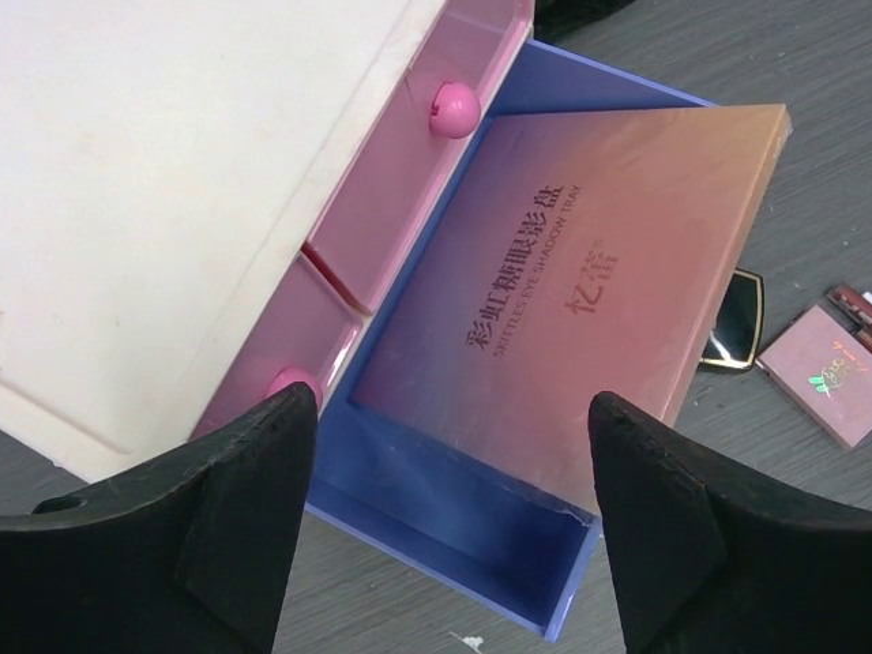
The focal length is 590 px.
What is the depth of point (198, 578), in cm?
8.2
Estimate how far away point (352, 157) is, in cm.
16.0
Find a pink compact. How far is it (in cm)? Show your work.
Pixel: (816, 361)
Edges: (804, 407), (862, 346)
Apparent span = √((862 − 804)² + (407 − 346)²) = 84 px
True span ≈ 5.3 cm
Distance from the camera = focal length × true span / apparent span = 590 × 5.3 / 84 = 37.2 cm
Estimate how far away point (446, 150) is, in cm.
23.0
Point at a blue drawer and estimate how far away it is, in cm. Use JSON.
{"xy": [459, 521], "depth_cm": 28.2}
